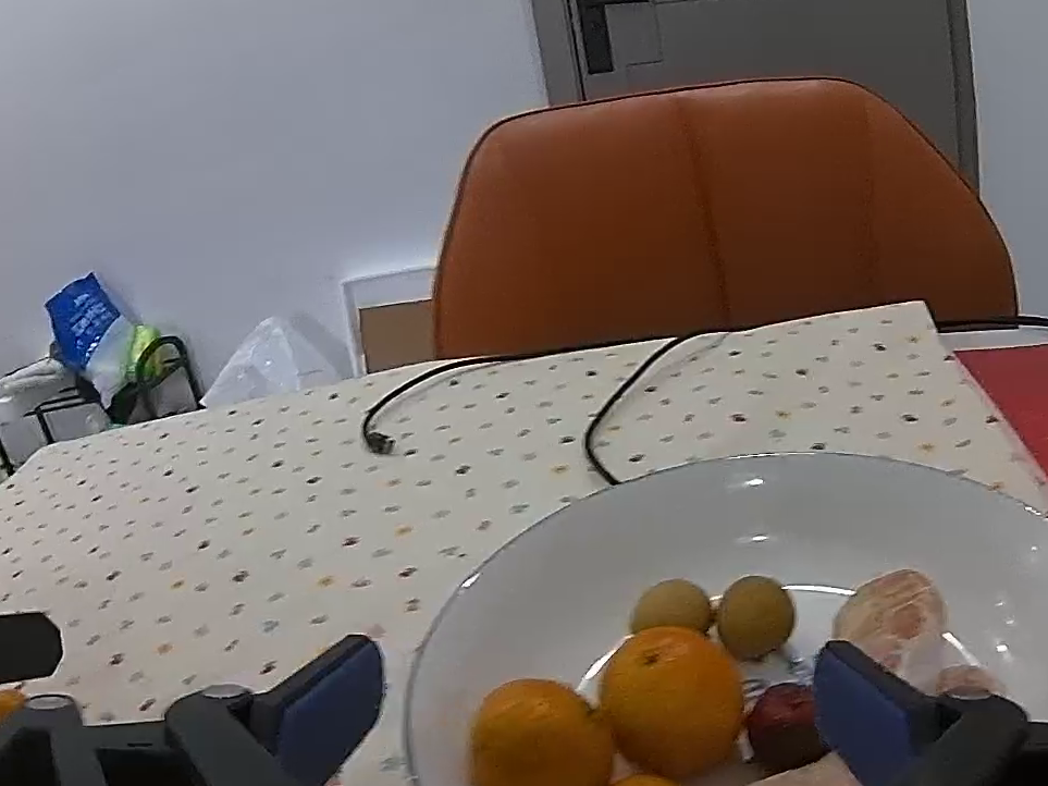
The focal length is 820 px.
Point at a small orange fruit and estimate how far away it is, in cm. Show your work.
Location: (537, 745)
Endpoints: (470, 745), (612, 759)
Apparent size = √((612 - 470)² + (759 - 745)²) = 143 px
Real size ≈ 3.5 cm
Distance from the camera = focal length × real size / apparent size = 820 × 3.5 / 143 = 20.1 cm
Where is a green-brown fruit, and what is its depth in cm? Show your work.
Location: (754, 617)
Endpoints: (735, 581), (773, 649)
Apparent size = √((773 - 735)² + (649 - 581)²) = 78 px
Real size ≈ 2.4 cm
Distance from the camera = focal length × real size / apparent size = 820 × 2.4 / 78 = 25.2 cm
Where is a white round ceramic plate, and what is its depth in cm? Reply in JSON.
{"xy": [1038, 612], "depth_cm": 21.2}
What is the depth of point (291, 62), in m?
1.478
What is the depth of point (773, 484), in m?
0.285
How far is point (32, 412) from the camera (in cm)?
169.0
